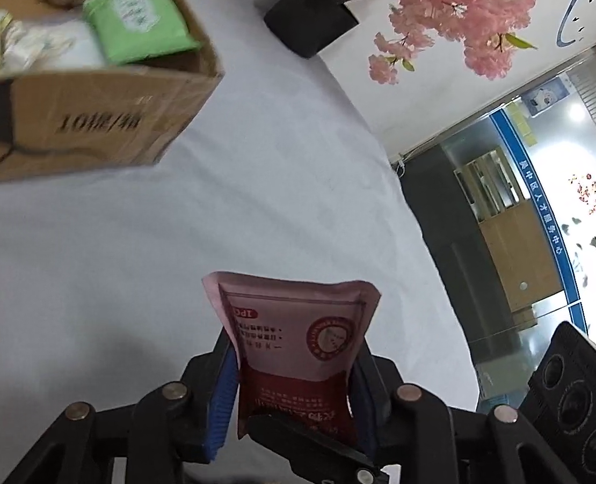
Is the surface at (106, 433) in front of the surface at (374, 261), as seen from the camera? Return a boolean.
true
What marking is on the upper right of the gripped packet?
There is a red circular emblem on it.
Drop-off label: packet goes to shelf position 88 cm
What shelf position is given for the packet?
88 cm
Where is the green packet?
The green packet is in the brown cardboard box.
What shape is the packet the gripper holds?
Roughly rectangular, with a flared top
